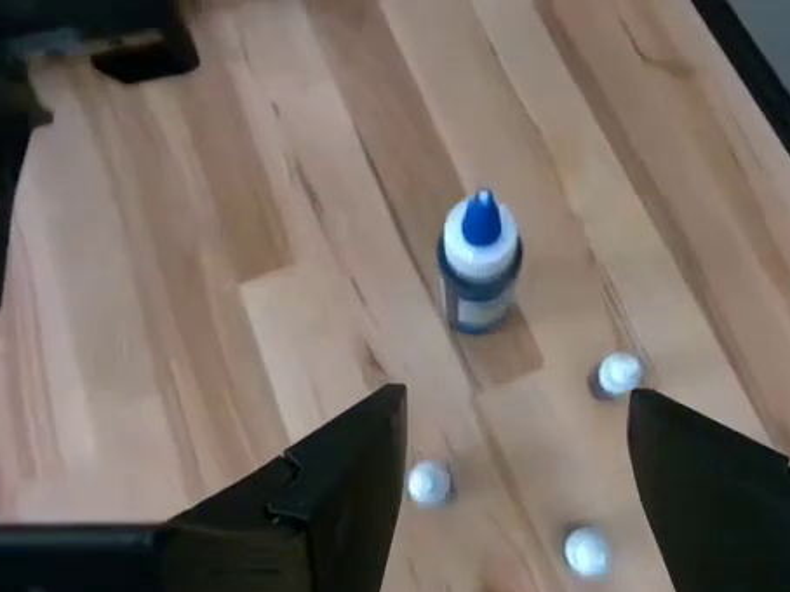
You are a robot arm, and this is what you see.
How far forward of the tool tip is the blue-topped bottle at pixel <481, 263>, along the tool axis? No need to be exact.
4 inches.

